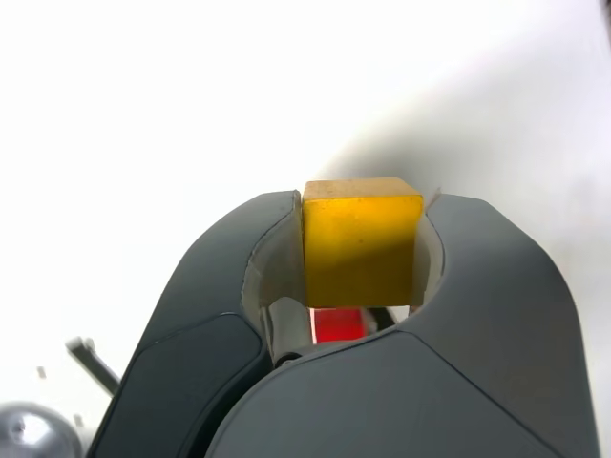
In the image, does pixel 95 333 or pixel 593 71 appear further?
pixel 95 333

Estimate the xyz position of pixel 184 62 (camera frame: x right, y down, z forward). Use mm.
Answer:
(-85, -121, 269)

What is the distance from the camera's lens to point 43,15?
0.848ft

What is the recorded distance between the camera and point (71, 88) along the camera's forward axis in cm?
27.5

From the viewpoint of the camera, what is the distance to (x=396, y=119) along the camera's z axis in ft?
0.92

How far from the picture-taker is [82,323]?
1.133 ft

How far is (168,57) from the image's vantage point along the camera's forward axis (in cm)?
26.8

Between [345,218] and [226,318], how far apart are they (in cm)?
5.4

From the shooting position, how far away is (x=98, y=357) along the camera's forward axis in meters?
0.36

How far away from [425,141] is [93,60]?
9.99 inches

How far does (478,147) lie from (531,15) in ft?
0.30

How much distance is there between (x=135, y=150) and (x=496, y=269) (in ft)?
0.93

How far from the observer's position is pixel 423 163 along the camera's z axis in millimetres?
292

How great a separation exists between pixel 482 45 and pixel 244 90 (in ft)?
0.57

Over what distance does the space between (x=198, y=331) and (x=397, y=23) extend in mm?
263

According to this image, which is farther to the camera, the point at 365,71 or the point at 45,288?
the point at 45,288

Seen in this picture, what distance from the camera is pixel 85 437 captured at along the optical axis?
39.3 cm

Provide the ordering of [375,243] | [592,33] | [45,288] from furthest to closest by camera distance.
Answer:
[45,288]
[592,33]
[375,243]

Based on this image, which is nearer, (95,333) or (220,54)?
(220,54)

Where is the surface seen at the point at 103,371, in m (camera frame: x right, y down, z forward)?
(-0.196, 0.140, 0.364)

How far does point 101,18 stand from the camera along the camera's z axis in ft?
0.85

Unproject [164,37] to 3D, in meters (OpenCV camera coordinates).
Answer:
(-0.098, -0.137, 0.263)

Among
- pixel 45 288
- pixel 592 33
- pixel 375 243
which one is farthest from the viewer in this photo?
pixel 45 288
